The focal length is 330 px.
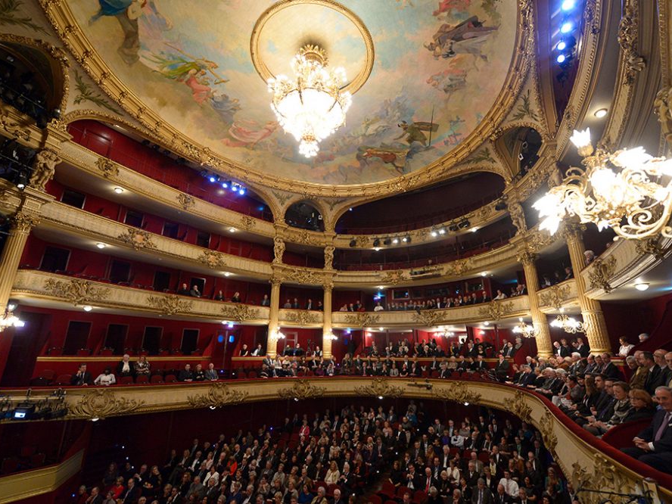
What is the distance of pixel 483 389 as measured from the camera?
40.4ft

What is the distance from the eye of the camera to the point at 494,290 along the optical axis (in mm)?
17920

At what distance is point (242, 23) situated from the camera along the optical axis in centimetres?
1191

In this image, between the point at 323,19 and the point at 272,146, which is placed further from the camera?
the point at 272,146

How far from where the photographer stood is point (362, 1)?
36.6 feet

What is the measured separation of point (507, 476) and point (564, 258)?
10429mm

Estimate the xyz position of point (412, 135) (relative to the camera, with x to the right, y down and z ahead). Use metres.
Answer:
(3.92, -5.96, 16.58)

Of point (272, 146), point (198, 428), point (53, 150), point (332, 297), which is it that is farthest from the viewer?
point (332, 297)

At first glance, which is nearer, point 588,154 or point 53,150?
point 588,154

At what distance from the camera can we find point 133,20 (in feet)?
37.7

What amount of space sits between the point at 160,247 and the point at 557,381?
15166 mm

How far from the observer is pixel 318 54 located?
12855 millimetres

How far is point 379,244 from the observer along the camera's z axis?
20.8 m

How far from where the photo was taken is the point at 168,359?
588 inches

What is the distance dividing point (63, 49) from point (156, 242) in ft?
24.2

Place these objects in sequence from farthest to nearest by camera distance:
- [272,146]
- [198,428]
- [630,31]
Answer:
[272,146] → [198,428] → [630,31]

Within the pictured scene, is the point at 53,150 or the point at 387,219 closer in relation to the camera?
the point at 53,150

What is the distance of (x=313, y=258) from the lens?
22778mm

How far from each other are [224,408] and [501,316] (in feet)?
43.1

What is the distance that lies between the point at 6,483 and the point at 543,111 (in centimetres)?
2041

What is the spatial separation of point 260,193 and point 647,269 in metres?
17.2

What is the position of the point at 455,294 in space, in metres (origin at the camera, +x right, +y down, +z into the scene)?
(7.22, 2.58, 19.68)

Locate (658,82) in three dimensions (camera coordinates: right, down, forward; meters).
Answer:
(5.43, -2.85, 5.44)
